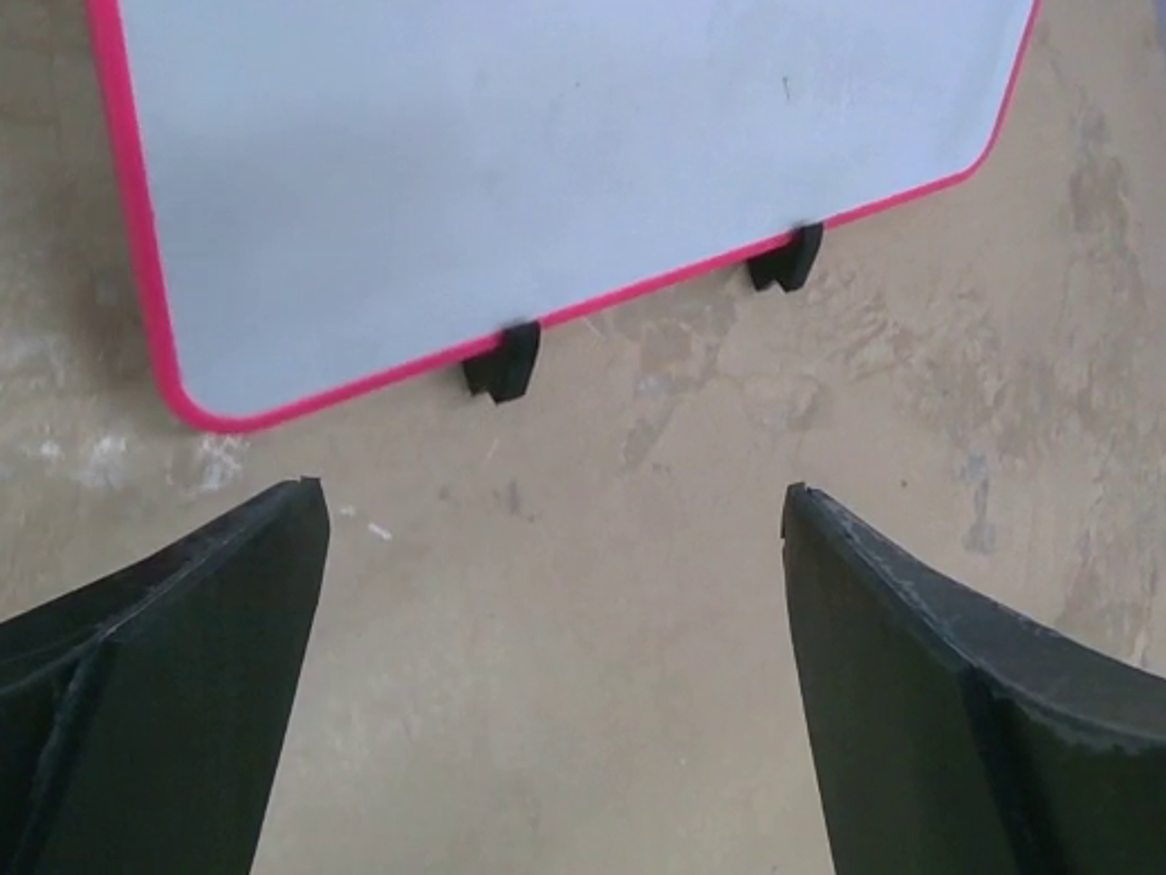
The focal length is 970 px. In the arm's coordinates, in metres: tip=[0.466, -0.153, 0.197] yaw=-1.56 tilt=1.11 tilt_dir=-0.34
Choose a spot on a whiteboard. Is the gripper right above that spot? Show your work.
Whiteboard: at (528, 48)
Where the gripper would land: (232, 502)
Offset right in the image ≈ 0.049 m
Offset up in the image ≈ 0.126 m
Image right, in the arm's axes = (cos(yaw), sin(yaw)) = (cos(-1.56), sin(-1.56)) = (0.011, -1.000)
Image up, in the arm's axes = (-sin(yaw), cos(yaw)) = (1.000, 0.011)
Move = offset right × image right + offset up × image up = 0.049 × (0.011, -1.000) + 0.126 × (1.000, 0.011) = (0.127, -0.048) m
Target = tip + move = (0.466, -0.153) + (0.127, -0.048) = (0.593, -0.201) m
Length of the move = √(0.127² + (-0.048)²) = 0.136 m
Lined up (within 0.02 m)? 0.136 ≥ 0.02, so no
